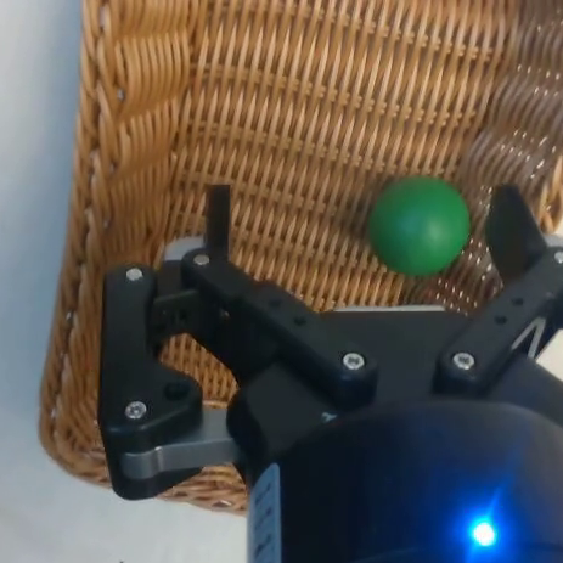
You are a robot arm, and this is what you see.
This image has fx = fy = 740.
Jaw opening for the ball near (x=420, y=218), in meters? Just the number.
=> 0.042
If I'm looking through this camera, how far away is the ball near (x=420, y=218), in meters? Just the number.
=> 0.306
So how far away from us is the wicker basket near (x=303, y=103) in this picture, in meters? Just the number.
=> 0.315
